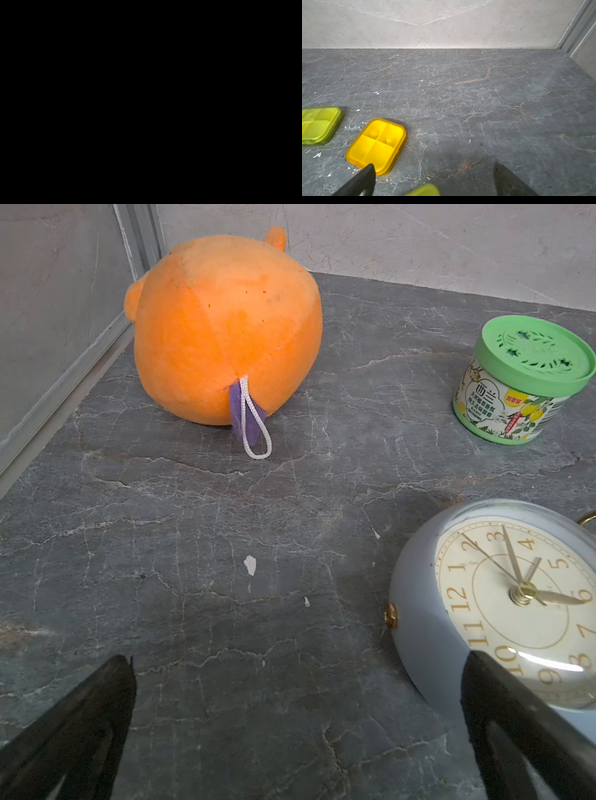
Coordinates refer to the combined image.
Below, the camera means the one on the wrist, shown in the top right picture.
Compute the lateral displacement of the orange pillbox @ [377, 145] from the center of the fingertips. [millimetres] Roughly is fine. Just the number. Use signs: + is left.
90

Range to the orange pillbox @ [377, 145]? [millimetres] Roughly is fine. Just the number.
179

